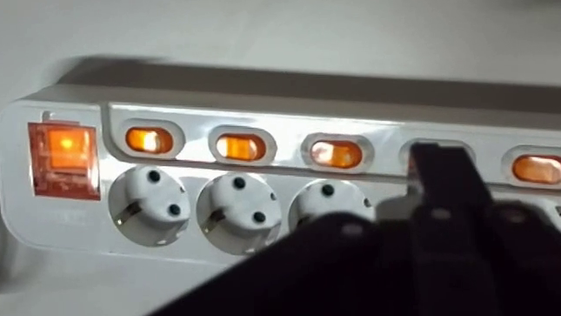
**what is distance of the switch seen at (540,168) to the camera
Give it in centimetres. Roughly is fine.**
Approximately 25 cm

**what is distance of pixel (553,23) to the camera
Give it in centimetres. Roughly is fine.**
Approximately 27 cm

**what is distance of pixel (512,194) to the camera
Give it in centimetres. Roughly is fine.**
Approximately 25 cm

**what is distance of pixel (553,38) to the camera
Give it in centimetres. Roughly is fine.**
Approximately 27 cm

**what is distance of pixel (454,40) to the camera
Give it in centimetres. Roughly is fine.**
Approximately 28 cm

